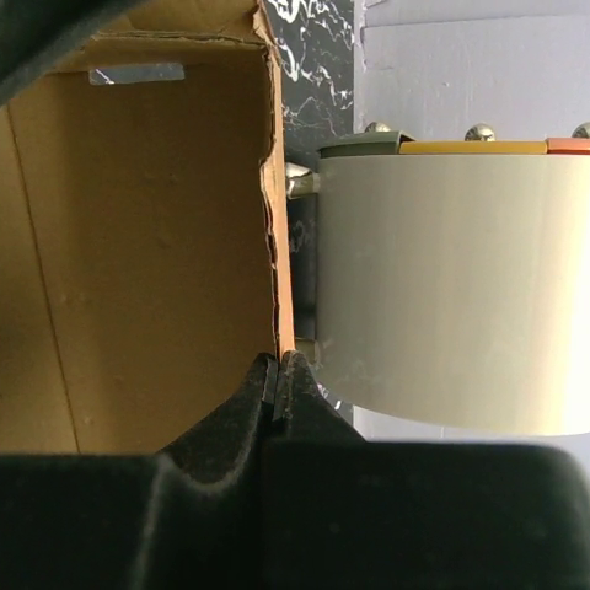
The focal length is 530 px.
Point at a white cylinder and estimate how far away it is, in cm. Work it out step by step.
Location: (484, 263)
Edges: (490, 430), (493, 155)
Size in the image = sqrt((493 - 490)**2 + (430 - 155)**2) = 275 px
True size ~ 16.0 cm
Depth = focal length * true size / size in the image = 530 * 16.0 / 275 = 30.8 cm
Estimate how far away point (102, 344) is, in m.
0.196
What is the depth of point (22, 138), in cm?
17.1
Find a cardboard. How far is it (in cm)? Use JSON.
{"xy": [39, 282], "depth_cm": 18.3}
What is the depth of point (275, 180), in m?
0.144
